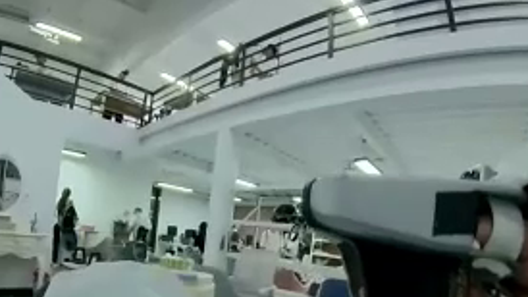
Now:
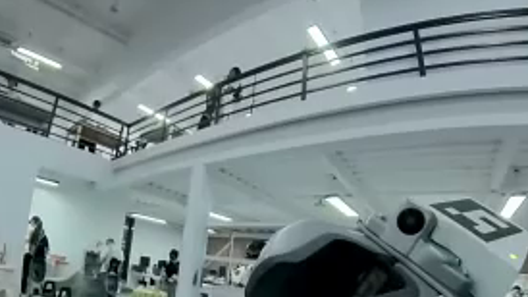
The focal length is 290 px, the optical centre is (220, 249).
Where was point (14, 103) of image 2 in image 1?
[37, 76]
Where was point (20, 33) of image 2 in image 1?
[38, 9]
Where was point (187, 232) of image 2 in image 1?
[214, 198]
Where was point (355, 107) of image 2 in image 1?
[383, 64]
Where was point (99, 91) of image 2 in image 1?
[121, 61]
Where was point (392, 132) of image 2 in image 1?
[422, 89]
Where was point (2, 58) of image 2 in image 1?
[22, 34]
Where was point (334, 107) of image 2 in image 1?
[361, 64]
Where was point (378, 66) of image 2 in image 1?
[406, 23]
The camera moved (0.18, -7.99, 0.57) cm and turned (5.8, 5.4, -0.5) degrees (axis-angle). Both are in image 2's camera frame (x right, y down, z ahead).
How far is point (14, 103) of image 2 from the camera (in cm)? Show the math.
Same point in image 1: (37, 76)
Lens distortion: too large to triangulate
Depth by eye: about 387.8 cm
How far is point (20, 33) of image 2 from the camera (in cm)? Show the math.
Same point in image 1: (38, 9)
Lens distortion: too large to triangulate
Depth by eye: about 503.6 cm
